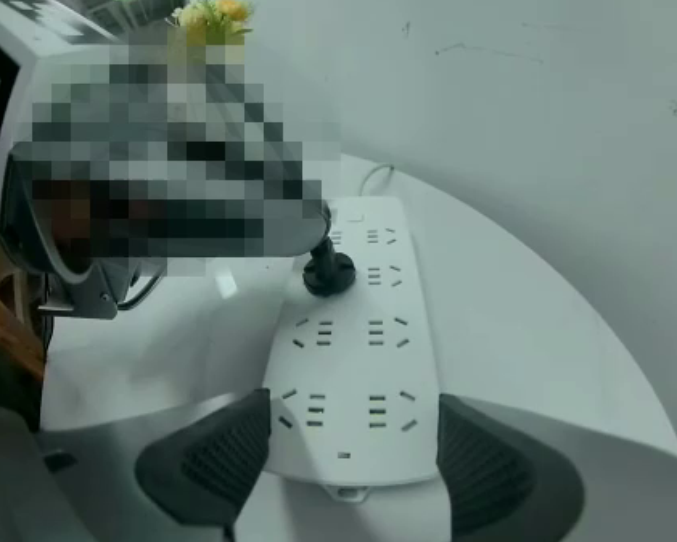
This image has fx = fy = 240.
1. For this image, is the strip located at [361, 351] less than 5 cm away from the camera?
no
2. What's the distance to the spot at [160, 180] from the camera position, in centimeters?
7.7
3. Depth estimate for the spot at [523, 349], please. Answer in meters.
0.149
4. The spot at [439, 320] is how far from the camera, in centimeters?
17.8
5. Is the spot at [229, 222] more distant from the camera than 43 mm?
yes
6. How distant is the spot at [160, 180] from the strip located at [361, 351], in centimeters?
11.2
